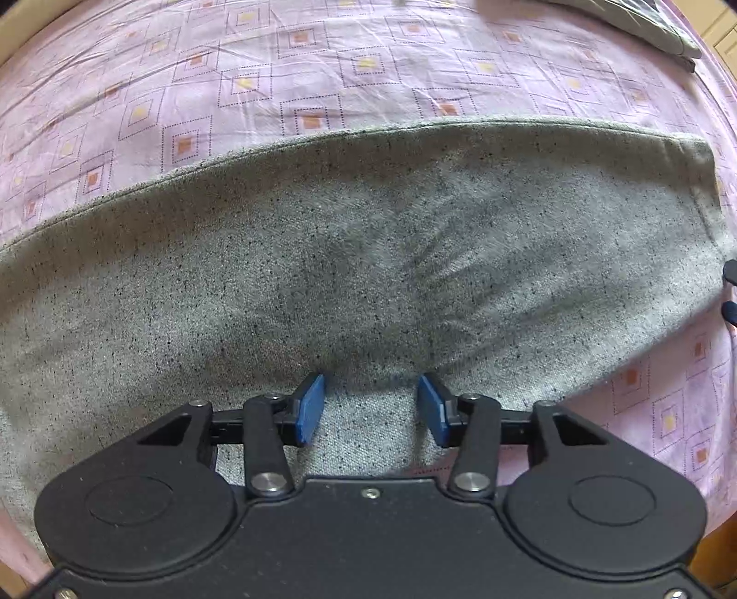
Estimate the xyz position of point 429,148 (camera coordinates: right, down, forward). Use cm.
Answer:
(2.9, -7.7, 15.9)

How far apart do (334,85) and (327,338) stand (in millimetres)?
155

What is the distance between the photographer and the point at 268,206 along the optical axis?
15.8 cm

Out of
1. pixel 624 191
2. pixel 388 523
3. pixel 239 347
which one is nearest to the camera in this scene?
pixel 388 523

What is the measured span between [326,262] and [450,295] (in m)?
0.06

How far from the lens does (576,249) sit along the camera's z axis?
16.1cm

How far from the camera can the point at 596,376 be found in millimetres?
151

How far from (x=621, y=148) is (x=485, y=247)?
134mm

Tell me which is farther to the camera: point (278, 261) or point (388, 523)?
point (278, 261)

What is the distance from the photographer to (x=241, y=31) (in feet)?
0.63

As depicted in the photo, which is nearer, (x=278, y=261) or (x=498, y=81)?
(x=278, y=261)

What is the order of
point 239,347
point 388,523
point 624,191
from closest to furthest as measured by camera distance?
point 388,523, point 239,347, point 624,191

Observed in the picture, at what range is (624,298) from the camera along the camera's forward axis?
0.16m

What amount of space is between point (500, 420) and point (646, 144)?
226mm

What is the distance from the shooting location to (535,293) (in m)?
0.16

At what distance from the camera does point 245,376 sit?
14.9 centimetres

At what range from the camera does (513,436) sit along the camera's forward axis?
0.292 ft

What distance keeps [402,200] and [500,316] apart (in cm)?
7.2

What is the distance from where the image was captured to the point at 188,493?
53 millimetres

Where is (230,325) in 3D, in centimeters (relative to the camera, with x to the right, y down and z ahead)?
(-6.6, 1.2, 15.0)

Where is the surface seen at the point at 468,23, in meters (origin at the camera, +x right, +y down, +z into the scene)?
(0.076, -0.217, 0.195)

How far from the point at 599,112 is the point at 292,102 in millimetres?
224

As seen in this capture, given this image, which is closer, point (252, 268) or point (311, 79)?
point (252, 268)
